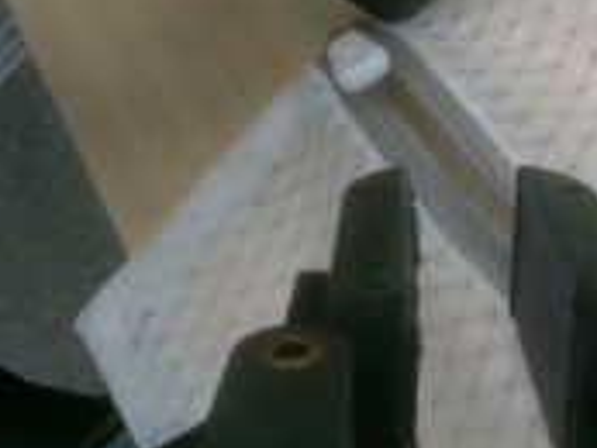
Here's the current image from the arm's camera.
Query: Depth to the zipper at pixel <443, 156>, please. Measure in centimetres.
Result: 15.0 centimetres.
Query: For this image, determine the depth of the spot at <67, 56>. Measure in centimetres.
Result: 20.9 centimetres.
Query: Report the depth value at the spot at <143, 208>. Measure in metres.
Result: 0.185 metres.
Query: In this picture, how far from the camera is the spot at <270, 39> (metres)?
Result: 0.177 metres.
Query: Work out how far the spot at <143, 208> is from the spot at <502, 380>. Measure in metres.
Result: 0.095 metres.
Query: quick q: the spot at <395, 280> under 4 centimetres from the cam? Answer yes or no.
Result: No.
